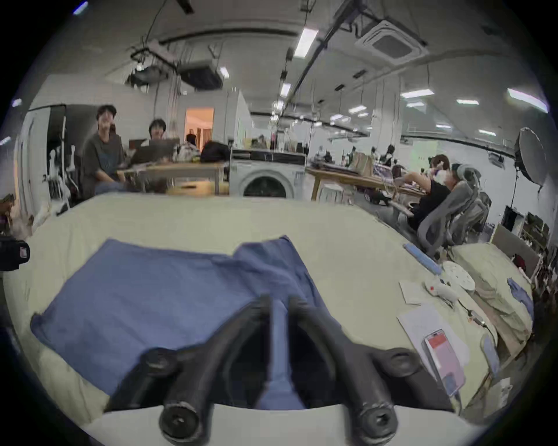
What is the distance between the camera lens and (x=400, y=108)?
4208 millimetres

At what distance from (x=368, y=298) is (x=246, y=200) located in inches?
30.34

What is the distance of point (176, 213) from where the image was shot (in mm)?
639

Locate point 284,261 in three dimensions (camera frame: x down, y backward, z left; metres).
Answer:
(0.087, -0.369, -0.013)

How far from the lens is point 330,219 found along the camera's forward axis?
782 millimetres

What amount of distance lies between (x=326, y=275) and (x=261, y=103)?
8.672 metres

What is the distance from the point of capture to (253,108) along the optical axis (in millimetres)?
6773

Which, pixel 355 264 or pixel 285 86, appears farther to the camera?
pixel 285 86

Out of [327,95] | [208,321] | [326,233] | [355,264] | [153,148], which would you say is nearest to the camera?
[208,321]

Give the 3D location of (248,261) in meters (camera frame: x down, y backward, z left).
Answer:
(0.082, -0.346, 0.065)

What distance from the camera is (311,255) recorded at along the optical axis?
0.472m

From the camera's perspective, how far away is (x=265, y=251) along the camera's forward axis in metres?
0.365

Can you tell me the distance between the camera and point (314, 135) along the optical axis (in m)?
7.239

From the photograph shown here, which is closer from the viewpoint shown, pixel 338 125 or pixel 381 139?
pixel 381 139

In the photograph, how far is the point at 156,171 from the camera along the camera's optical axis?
3.132ft

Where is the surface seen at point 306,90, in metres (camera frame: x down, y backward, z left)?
(-6.623, -6.443, -1.369)

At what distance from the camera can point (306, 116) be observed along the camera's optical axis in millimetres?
7192

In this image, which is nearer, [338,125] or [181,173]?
[181,173]

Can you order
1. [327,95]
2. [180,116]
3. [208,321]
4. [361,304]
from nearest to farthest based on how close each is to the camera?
[208,321] < [361,304] < [180,116] < [327,95]

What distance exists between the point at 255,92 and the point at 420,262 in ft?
28.649

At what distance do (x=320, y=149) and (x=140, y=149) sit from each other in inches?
312.00

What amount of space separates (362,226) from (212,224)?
67.0cm

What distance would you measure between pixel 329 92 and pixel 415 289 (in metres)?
9.421
